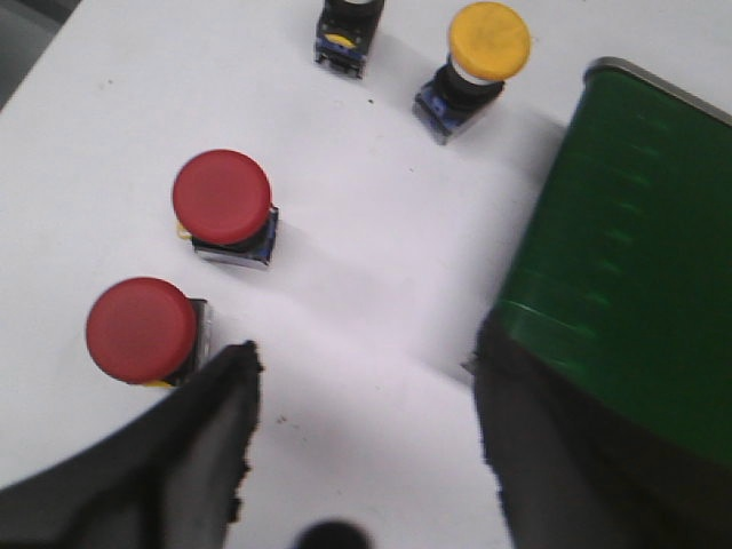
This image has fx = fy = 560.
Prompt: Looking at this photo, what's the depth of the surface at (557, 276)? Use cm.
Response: 24.0

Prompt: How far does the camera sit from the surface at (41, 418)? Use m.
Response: 0.263

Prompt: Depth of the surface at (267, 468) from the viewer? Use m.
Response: 0.271

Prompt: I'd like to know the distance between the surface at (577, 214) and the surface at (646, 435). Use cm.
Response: 18.0

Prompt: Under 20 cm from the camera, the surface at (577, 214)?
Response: No.

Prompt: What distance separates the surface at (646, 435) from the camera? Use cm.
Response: 8.2

